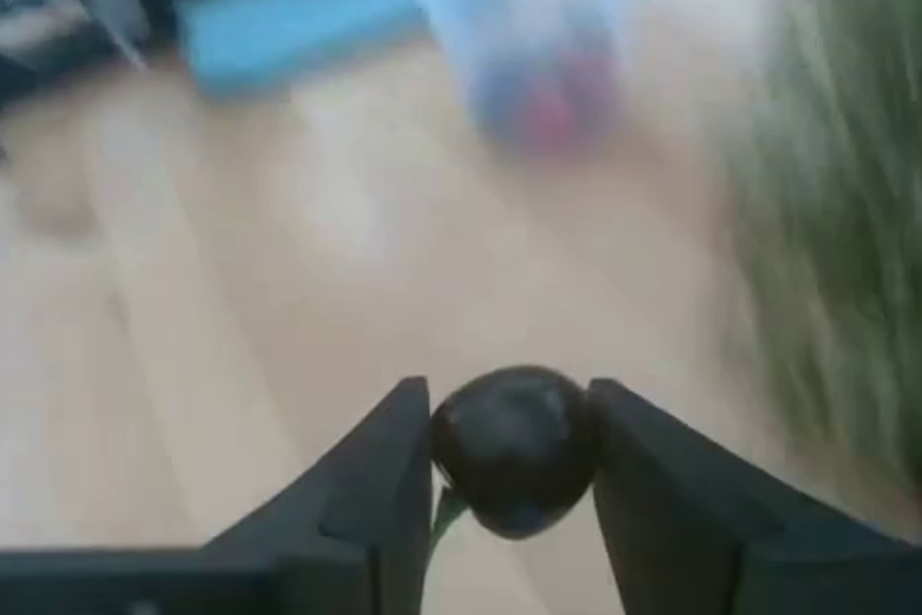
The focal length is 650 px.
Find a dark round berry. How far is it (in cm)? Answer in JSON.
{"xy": [513, 450], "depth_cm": 10.1}
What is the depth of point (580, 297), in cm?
28.4
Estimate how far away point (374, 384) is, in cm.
27.4
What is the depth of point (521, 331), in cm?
27.8
